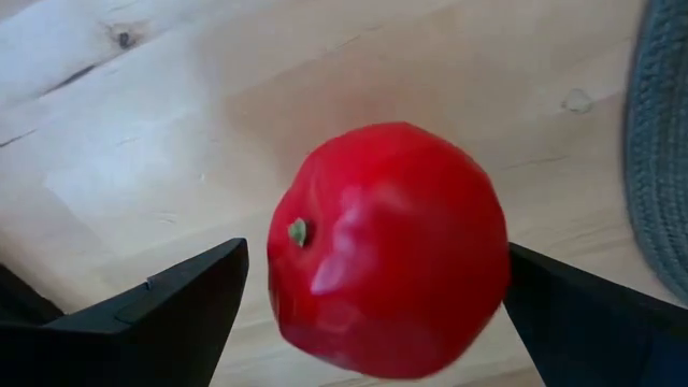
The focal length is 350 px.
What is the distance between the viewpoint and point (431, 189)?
75mm

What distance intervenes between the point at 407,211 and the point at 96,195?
0.128 m

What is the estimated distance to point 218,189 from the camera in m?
0.134

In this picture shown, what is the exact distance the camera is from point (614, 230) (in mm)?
141

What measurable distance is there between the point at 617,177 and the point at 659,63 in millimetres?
41

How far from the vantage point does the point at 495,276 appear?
0.271 feet

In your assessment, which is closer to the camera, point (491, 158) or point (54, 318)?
point (491, 158)

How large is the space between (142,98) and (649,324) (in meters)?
0.143

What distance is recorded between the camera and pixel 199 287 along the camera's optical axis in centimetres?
7.5

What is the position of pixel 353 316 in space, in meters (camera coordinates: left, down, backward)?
(-0.001, 0.026, -0.075)

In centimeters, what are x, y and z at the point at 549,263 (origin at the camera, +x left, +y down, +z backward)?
(-5.2, 1.7, -8.8)

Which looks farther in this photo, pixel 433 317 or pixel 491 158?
pixel 491 158

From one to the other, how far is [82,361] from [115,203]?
111 millimetres

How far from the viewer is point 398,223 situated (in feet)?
0.239

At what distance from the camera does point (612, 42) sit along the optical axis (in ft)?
0.337

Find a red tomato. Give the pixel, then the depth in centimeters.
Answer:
(389, 249), 7.3 centimeters

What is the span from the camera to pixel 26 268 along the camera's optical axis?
15.9 centimetres
